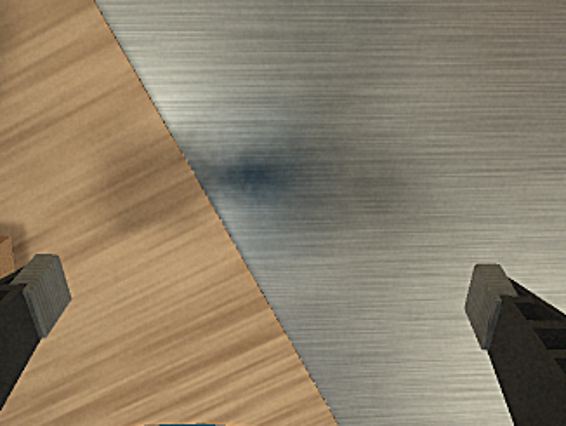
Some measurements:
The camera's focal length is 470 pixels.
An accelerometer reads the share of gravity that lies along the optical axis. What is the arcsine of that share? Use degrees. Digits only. 71
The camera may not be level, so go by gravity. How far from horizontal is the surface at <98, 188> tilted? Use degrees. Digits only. 0
